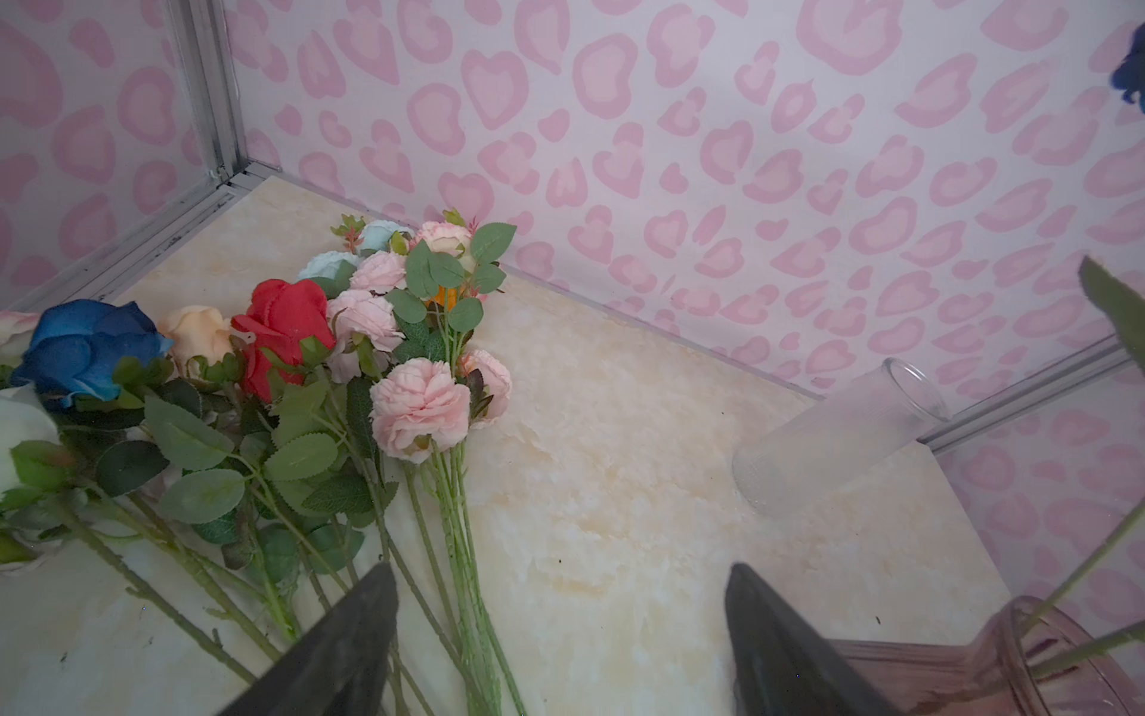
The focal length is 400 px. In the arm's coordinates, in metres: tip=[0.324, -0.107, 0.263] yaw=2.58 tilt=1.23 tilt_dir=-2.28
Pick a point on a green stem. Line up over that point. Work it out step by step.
Green stem: pixel (141, 588)
Where the gripper would land: (407, 693)
Offset right in the picture ≈ -0.162 m
Offset up in the picture ≈ 0.040 m
Picture right, in the arm's axes = (cos(yaw), sin(yaw)) = (cos(2.58), sin(2.58)) = (-0.846, 0.533)
Picture up, in the arm's axes = (-sin(yaw), cos(yaw)) = (-0.533, -0.846)
Move = offset right · picture right + offset up · picture up = -0.162 · (-0.846, 0.533) + 0.040 · (-0.533, -0.846) = (0.116, -0.120) m
Target = tip + move = (0.324, -0.107) + (0.116, -0.120) = (0.440, -0.227) m
Distance to move = √(0.116² + (-0.120)²) = 0.167 m
Already lined up (within 0.02 m)? 0.167 ≥ 0.02, so no
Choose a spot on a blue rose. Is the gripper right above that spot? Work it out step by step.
Blue rose: pixel (85, 334)
Where the gripper would land: (407, 693)
Offset right in the picture ≈ -0.227 m
Offset up in the picture ≈ 0.142 m
Picture right, in the arm's axes = (cos(yaw), sin(yaw)) = (cos(2.58), sin(2.58)) = (-0.846, 0.533)
Picture up, in the arm's axes = (-sin(yaw), cos(yaw)) = (-0.533, -0.846)
Move = offset right · picture right + offset up · picture up = -0.227 · (-0.846, 0.533) + 0.142 · (-0.533, -0.846) = (0.116, -0.241) m
Target = tip + move = (0.324, -0.107) + (0.116, -0.241) = (0.440, -0.348) m
Distance to move = √(0.116² + (-0.241)²) = 0.267 m
Lined up (within 0.02 m)? 0.267 ≥ 0.02, so no
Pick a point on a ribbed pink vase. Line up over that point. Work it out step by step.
Ribbed pink vase: pixel (972, 679)
Where the gripper would land: (407, 693)
Offset right in the picture ≈ 0.273 m
Offset up in the picture ≈ -0.003 m
Picture right, in the arm's axes = (cos(yaw), sin(yaw)) = (cos(2.58), sin(2.58)) = (-0.846, 0.533)
Picture up, in the arm's axes = (-sin(yaw), cos(yaw)) = (-0.533, -0.846)
Move = offset right · picture right + offset up · picture up = 0.273 · (-0.846, 0.533) + (-0.003) · (-0.533, -0.846) = (-0.229, 0.148) m
Target = tip + move = (0.324, -0.107) + (-0.229, 0.148) = (0.095, 0.041) m
Distance to move = √((-0.229)² + 0.148²) = 0.273 m
Already lined up (within 0.02 m)? 0.273 ≥ 0.02, so no
